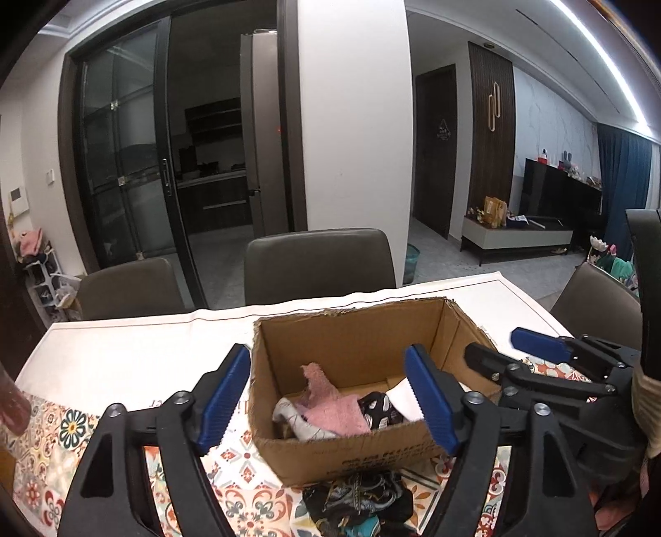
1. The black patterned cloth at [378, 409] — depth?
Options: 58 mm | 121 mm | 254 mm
254 mm
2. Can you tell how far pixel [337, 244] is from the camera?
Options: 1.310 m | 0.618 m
0.618 m
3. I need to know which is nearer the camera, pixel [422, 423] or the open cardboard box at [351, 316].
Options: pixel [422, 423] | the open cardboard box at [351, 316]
pixel [422, 423]
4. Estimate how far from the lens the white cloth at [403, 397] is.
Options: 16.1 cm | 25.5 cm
25.5 cm
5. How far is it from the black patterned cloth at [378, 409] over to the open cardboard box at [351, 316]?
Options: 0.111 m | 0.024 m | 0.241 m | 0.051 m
0.111 m
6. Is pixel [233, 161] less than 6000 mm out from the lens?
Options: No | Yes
Yes
